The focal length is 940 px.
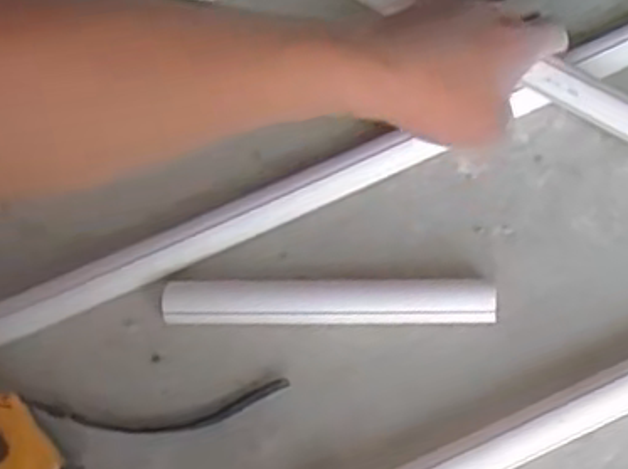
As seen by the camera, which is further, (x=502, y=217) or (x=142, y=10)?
(x=502, y=217)

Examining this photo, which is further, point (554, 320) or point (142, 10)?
point (554, 320)

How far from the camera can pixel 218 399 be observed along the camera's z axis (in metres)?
0.56

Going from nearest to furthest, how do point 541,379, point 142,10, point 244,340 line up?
point 142,10, point 541,379, point 244,340

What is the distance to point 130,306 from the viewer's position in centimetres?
60.5

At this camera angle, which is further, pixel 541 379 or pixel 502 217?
pixel 502 217

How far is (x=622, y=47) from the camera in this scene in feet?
1.95

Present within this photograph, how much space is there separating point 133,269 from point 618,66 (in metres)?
0.33

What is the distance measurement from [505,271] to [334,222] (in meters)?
0.11

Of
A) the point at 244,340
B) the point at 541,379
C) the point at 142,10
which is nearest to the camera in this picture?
the point at 142,10

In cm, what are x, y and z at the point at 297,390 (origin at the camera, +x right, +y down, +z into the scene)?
(-0.9, 9.1, 55.8)

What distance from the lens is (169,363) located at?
0.58 metres

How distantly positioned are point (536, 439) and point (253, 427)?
6.40 inches

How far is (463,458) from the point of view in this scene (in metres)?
0.50

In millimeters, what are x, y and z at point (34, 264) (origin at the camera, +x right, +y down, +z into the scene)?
(-183, 19, 644)

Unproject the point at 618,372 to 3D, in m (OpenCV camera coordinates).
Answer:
(0.168, 0.076, 0.511)

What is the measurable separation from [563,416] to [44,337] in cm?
31.8

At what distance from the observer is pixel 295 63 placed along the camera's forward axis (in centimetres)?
45.2

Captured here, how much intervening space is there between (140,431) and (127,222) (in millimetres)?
144

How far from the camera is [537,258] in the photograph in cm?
57.0

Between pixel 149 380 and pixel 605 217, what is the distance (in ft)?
0.97

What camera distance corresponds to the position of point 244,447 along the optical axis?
55.3cm

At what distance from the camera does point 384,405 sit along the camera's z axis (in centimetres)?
54.8
